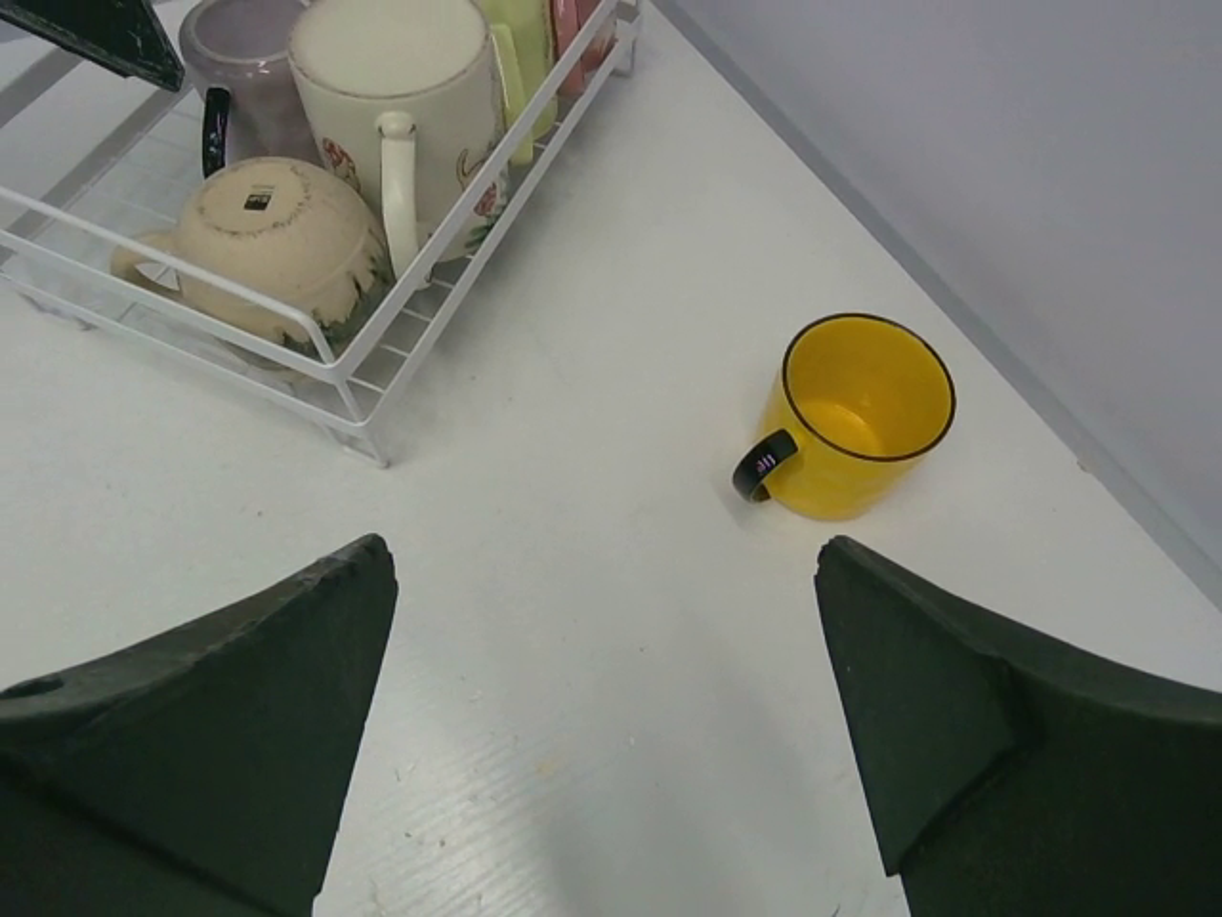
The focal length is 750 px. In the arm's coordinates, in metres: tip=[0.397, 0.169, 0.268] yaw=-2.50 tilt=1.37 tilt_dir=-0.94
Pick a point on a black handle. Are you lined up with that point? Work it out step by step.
Black handle: at (778, 447)
Spot straight below the gripper: (584, 732)
Error right in the image ≈ 0.091 m
Error up in the image ≈ 0.124 m
Image right, in the arm's axes = (cos(yaw), sin(yaw)) = (cos(-2.50), sin(-2.50)) = (-0.801, -0.598)
Image up, in the arm's axes = (-sin(yaw), cos(yaw)) = (0.598, -0.801)
Move = error right * image right + error up * image up = 0.091 * (-0.801, -0.598) + 0.124 * (0.598, -0.801) = (0.001, -0.154) m
Target = tip + move = (0.397, 0.169) + (0.001, -0.154) = (0.398, 0.015) m
Distance to move = sqrt(0.001^2 + (-0.154)^2) = 0.154 m
Lined up (within 0.02 m)? 0.154 >= 0.02, so no
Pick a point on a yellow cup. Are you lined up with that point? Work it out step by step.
Yellow cup: at (860, 409)
Spot straight below the gripper: (584, 732)
Error right in the image ≈ 0.161 m
Error up in the image ≈ 0.183 m
Image right, in the arm's axes = (cos(yaw), sin(yaw)) = (cos(-2.50), sin(-2.50)) = (-0.801, -0.598)
Image up, in the arm's axes = (-sin(yaw), cos(yaw)) = (0.598, -0.801)
Move = error right * image right + error up * image up = 0.161 * (-0.801, -0.598) + 0.183 * (0.598, -0.801) = (-0.020, -0.243) m
Target = tip + move = (0.397, 0.169) + (-0.020, -0.243) = (0.377, -0.074) m
Distance to move = sqrt((-0.020)^2 + (-0.243)^2) = 0.244 m
Lined up (within 0.02 m)? 0.244 >= 0.02, so no
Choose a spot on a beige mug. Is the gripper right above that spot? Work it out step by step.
Beige mug: at (401, 77)
Spot straight below the gripper: (584, 732)
Error right in the image ≈ -0.097 m
Error up in the image ≈ 0.277 m
Image right, in the arm's axes = (cos(yaw), sin(yaw)) = (cos(-2.50), sin(-2.50)) = (-0.801, -0.598)
Image up, in the arm's axes = (-sin(yaw), cos(yaw)) = (0.598, -0.801)
Move = error right * image right + error up * image up = -0.097 * (-0.801, -0.598) + 0.277 * (0.598, -0.801) = (0.243, -0.164) m
Target = tip + move = (0.397, 0.169) + (0.243, -0.164) = (0.640, 0.005) m
Distance to move = sqrt(0.243^2 + (-0.164)^2) = 0.293 m
Lined up (within 0.02 m)? 0.293 >= 0.02, so no
